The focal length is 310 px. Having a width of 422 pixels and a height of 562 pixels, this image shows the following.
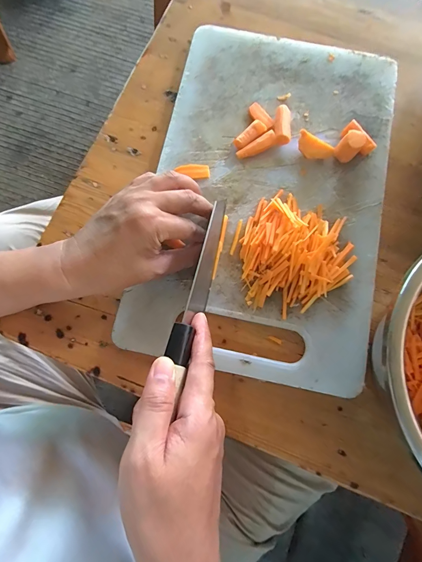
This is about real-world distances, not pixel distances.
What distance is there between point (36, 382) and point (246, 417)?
33.7cm

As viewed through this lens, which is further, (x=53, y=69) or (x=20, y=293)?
(x=53, y=69)

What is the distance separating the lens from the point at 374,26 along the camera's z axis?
40.0cm

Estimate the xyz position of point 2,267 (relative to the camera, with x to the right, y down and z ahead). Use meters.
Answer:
(-0.185, -0.012, 0.271)

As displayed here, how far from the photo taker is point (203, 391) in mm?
213

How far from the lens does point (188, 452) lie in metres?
0.187

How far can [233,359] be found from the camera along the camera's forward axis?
29.8 centimetres

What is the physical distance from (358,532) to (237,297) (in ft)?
2.866

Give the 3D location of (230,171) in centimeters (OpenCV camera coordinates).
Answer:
(2.2, -12.3, 34.1)

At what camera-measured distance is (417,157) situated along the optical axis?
363 mm

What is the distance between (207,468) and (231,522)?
0.917ft

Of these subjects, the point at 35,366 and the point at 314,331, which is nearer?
the point at 314,331

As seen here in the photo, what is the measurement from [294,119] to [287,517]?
20.61 inches

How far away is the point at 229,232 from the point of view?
328 mm

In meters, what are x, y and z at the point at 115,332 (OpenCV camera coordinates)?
(-0.094, 0.051, 0.302)

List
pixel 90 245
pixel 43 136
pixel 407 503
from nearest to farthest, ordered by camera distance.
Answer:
pixel 90 245
pixel 407 503
pixel 43 136

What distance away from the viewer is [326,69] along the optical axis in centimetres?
37.0

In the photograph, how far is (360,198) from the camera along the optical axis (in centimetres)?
33.5

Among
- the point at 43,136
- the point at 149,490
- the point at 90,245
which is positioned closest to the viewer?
the point at 149,490

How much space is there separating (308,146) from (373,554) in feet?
3.283

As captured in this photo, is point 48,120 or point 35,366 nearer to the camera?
point 35,366

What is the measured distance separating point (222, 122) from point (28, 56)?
121.6 centimetres

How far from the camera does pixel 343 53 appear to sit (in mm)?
375
